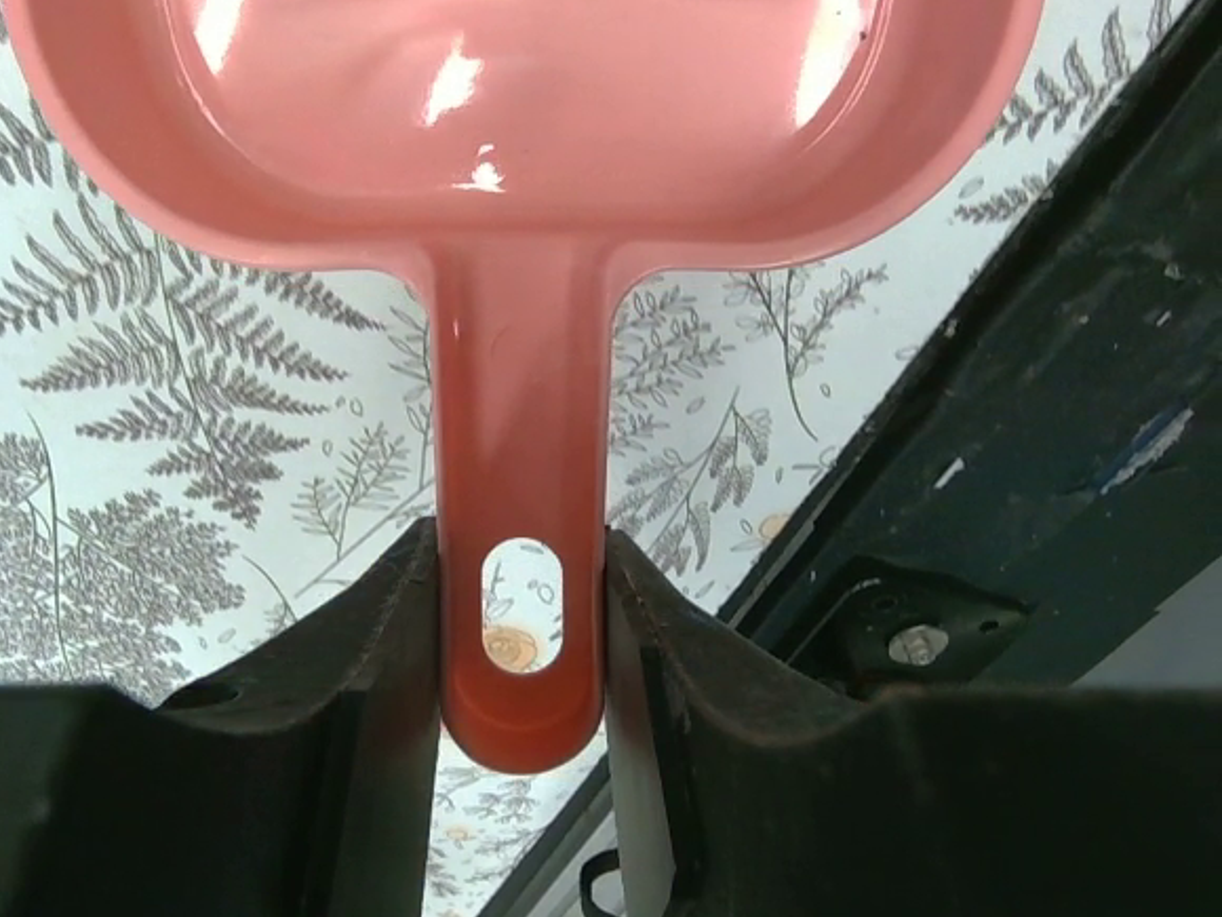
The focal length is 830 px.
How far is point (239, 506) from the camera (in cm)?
23.9
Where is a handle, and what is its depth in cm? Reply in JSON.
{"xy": [521, 315], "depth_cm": 12.0}
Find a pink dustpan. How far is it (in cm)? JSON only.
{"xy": [521, 121], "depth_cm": 14.8}
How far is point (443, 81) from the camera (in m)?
0.146
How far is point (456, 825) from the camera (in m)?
0.084
